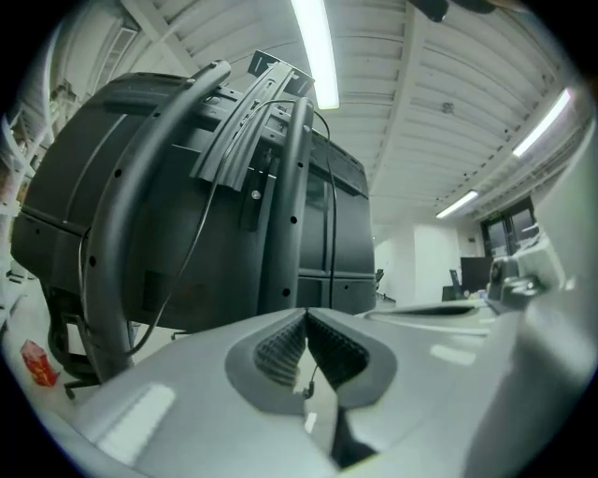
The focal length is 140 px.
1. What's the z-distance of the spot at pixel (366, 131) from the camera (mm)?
1456 millimetres
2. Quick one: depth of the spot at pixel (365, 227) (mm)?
487 millimetres
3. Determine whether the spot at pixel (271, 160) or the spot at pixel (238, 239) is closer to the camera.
the spot at pixel (238, 239)
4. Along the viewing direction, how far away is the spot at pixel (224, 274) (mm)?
193 millimetres
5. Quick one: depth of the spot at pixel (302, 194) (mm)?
191 millimetres
